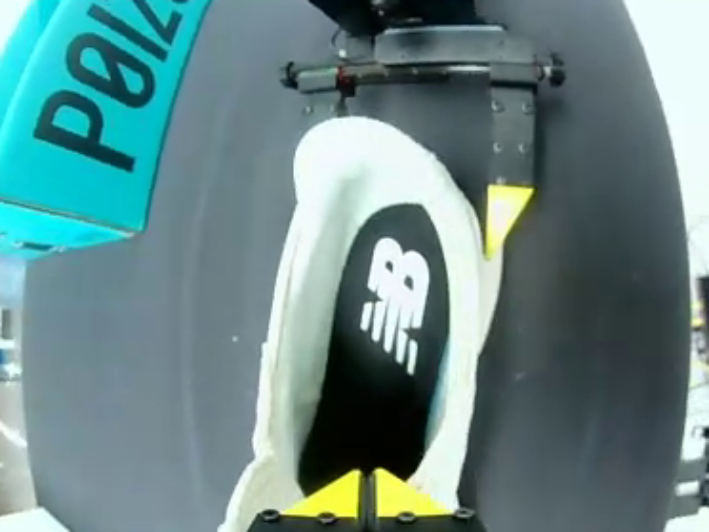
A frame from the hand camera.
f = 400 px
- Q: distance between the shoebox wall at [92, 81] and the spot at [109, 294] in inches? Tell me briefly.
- Around 7.7 inches.
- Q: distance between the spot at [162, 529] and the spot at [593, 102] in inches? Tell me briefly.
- Around 18.2 inches.
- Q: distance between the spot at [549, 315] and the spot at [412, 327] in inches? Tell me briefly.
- Around 3.1 inches.
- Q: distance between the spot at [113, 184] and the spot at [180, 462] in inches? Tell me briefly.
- Around 9.2 inches.
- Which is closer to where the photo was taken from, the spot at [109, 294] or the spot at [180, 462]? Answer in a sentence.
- That's the spot at [180, 462].
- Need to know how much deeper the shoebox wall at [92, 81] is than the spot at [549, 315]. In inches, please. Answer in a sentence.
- The shoebox wall at [92, 81] sits 2.4 inches further back.
